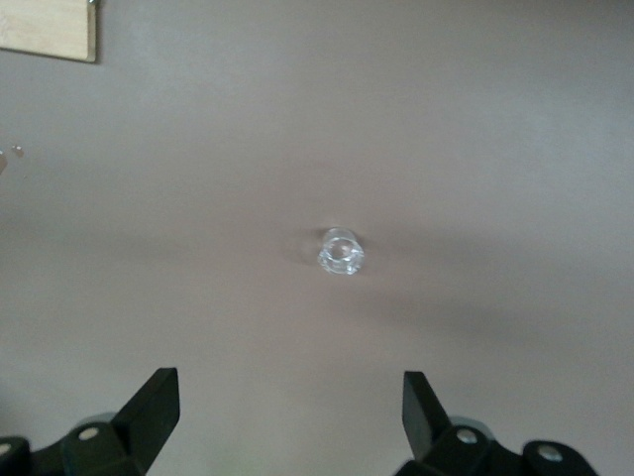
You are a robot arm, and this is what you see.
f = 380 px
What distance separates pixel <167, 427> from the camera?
About 140mm.
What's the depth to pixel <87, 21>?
About 420mm.
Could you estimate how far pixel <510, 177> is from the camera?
About 477mm.
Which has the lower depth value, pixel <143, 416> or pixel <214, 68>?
Pixel <143, 416>.
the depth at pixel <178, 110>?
About 459mm.
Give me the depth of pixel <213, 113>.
About 460mm.
